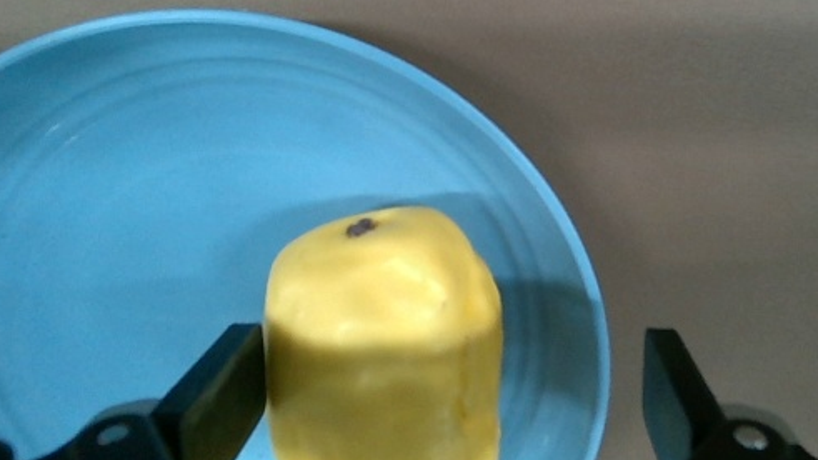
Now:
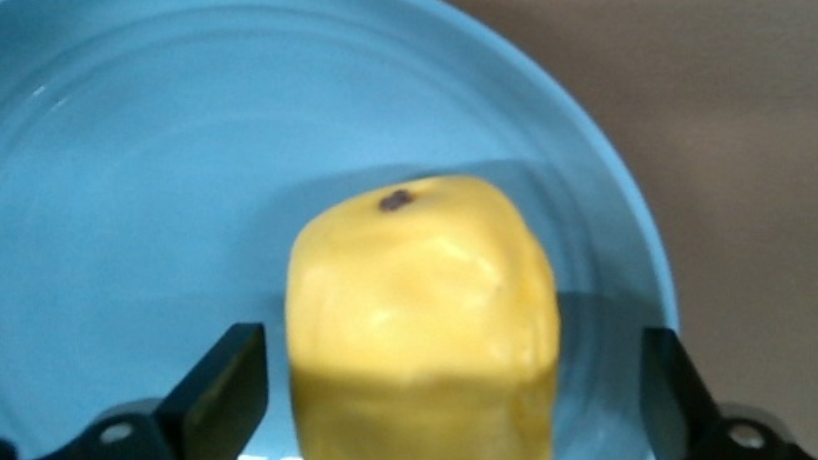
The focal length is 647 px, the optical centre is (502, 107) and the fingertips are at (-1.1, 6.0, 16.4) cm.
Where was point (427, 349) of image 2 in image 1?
[381, 355]
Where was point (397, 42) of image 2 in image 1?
[367, 90]
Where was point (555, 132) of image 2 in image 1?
[503, 171]
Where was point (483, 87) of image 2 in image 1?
[442, 130]
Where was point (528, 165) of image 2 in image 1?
[480, 197]
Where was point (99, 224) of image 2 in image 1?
[102, 242]
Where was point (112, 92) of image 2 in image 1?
[117, 129]
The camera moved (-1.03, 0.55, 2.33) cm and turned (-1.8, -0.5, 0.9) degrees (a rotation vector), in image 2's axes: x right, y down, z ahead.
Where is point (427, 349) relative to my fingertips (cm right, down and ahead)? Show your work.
In image 1: (381, 355)
Lens distortion: small
With the camera's turn undone = (381, 355) rotated by (1.8, 0.5, -0.9) degrees = (392, 333)
Parallax in x = 392 − 427 = -35 px
Pixels from centre = 392 − 502 = -110 px
Depth = (focal length × move right − pixels from centre × move ahead) / parallax = (647 × (-1.03) − (-110) × 2.33) / (-35) = (-666.41 − (-256.3)) / (-35) = -410.11 / (-35) = 11.7 cm
Right of the camera = (x − centre x) × depth / focal length = (427 − 502) × 11.7 / 647 = -1.4 cm
Down from the camera = (y − centre y) × depth / focal length = (349 − 107) × 11.7 / 647 = 4.4 cm
Offset = (right, down, depth) − fingertips = (-1.4, 4.4, 11.7) − (-1.1, 6.0, 16.4) = (-0.3, -1.6, -4.7) cm
Would the fingertips close on that exact spot? no
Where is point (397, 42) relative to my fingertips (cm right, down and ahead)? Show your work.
In image 1: (367, 90)
Lens distortion: small
With the camera's turn undone = (367, 90) rotated by (1.8, 0.5, -0.9) degrees = (372, 72)
Parallax in y = 72 − 42 = 30 px
Pixels from centre = 72 − 107 = -35 px
Depth = (focal length × move down − pixels from centre × move ahead) / parallax = (647 × 0.55 − (-35) × 2.33) / 30 = (355.85 − (-81.55)) / 30 = 437.4 / 30 = 14.6 cm
Right of the camera = (x − centre x) × depth / focal length = (397 − 502) × 14.6 / 647 = -2.4 cm
Down from the camera = (y − centre y) × depth / focal length = (42 − 107) × 14.6 / 647 = -1.5 cm
Offset = (right, down, depth) − fingertips = (-2.4, -1.5, 14.6) − (-1.1, 6.0, 16.4) = (-1.3, -7.5, -1.8) cm
Would the fingertips close on that exact spot? no
